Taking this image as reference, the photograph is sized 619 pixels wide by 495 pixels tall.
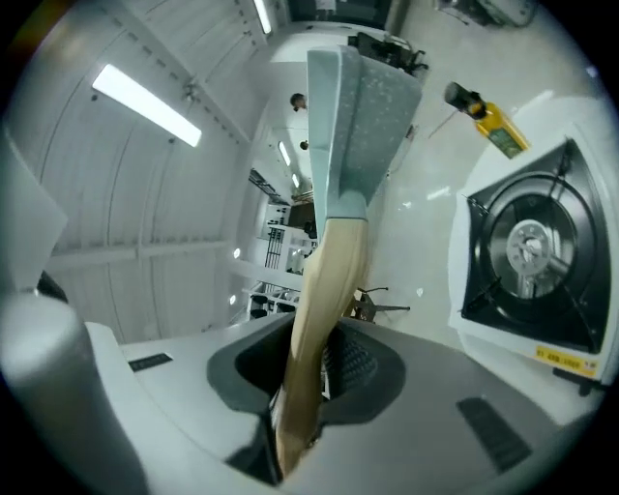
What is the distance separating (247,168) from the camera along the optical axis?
247.7 cm

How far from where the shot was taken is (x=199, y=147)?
1.522 m

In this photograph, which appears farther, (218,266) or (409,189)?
(218,266)

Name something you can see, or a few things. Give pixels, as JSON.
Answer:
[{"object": "pan", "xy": [358, 105]}, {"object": "burner", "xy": [527, 254]}, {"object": "handle", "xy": [324, 318]}]

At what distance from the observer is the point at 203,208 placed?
1953 mm

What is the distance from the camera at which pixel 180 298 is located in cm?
170.9

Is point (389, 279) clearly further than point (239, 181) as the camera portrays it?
No

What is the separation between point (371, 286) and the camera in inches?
84.54

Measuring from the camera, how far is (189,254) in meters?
1.827

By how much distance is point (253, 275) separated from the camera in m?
2.560

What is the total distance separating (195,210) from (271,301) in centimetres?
181.3

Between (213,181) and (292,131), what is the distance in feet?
8.648

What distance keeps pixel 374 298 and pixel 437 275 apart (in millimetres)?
1158

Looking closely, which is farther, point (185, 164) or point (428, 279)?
point (185, 164)

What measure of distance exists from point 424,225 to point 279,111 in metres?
3.696

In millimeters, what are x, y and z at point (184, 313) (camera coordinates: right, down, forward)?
(-2011, 1129, 1785)

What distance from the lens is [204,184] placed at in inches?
72.53

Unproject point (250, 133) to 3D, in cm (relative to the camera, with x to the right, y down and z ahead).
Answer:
(-115.2, -216.8, 237.1)
